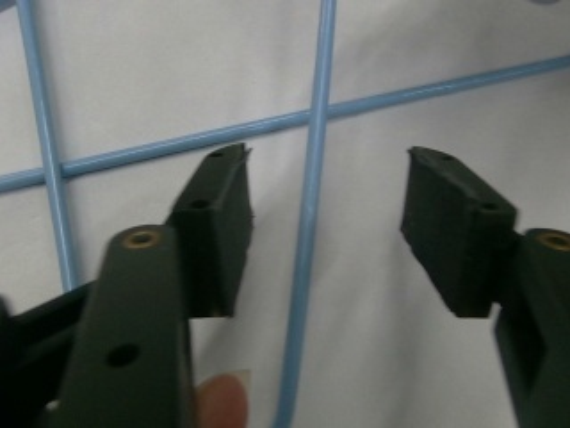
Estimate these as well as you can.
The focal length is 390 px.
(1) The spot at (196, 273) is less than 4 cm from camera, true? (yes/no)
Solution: No.
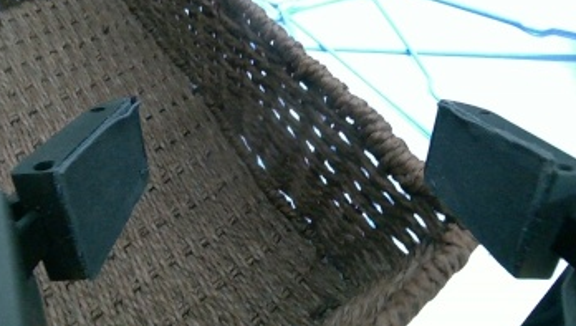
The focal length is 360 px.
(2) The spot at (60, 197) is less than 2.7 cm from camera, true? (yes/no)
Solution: No.
